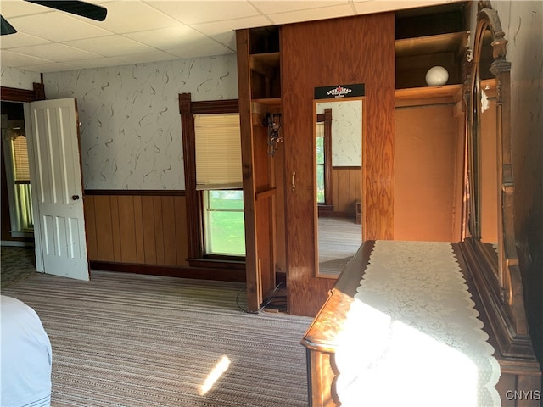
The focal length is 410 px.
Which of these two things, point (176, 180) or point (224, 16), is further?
point (176, 180)

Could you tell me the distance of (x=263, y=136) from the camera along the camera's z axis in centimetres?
381

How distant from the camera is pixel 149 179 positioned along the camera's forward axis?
15.9ft

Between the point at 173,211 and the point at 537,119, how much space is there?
3.99 m

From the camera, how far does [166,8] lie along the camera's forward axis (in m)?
2.87

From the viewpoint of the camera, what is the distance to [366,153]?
10.5ft

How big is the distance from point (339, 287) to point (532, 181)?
752mm

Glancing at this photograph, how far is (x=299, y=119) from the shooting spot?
132 inches

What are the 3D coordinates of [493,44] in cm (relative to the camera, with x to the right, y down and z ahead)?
(68, -49, 126)

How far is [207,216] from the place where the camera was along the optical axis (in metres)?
4.71

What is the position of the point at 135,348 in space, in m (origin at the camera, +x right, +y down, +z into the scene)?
(-1.02, 1.09, 3.07)

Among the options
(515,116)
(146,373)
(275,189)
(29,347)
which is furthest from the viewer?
(275,189)

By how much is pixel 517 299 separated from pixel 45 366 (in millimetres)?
2077

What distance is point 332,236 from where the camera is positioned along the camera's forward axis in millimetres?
3396

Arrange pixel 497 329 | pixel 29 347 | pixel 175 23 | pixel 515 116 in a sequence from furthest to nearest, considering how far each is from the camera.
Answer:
pixel 175 23
pixel 29 347
pixel 515 116
pixel 497 329

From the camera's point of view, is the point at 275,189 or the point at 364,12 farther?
the point at 275,189

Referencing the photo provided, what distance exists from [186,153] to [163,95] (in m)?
0.73

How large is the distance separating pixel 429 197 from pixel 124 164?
11.3 feet

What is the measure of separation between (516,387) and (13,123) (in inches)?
296

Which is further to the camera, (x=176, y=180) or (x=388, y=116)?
(x=176, y=180)

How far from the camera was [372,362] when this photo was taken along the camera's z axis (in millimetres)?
1114

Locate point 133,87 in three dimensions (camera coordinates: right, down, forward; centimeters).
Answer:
(-159, -134, 475)

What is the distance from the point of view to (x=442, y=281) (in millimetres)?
1573
